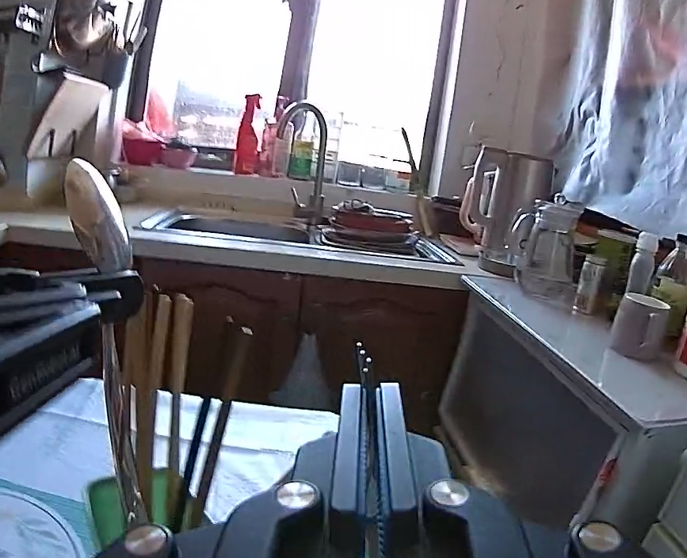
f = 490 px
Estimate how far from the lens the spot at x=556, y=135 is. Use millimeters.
approx. 1266 millimeters
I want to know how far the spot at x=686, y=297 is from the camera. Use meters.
approx. 0.645 meters
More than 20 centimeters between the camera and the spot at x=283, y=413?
yes
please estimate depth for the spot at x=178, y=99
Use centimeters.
approx. 153.0 centimeters
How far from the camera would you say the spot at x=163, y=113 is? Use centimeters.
approx. 153.3 centimeters
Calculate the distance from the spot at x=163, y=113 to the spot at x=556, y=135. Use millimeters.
approx. 1281 millimeters
